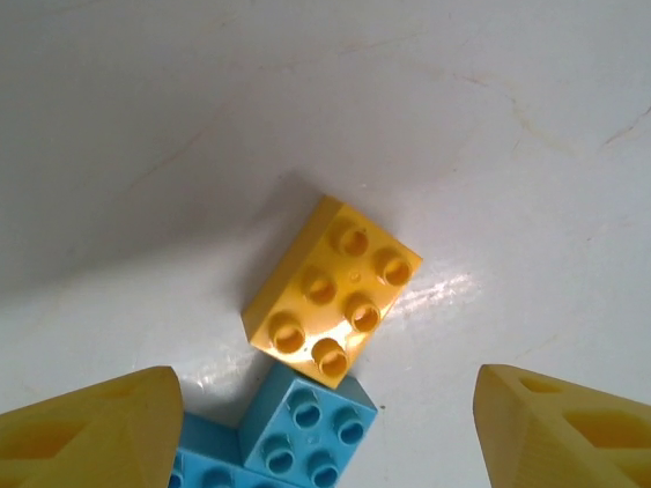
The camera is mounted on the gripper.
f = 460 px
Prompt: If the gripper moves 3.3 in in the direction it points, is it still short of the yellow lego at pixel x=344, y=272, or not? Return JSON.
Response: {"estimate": false}

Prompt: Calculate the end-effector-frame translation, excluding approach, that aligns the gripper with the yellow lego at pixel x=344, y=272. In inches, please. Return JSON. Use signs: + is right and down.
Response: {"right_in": 0.2, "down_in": -0.1}

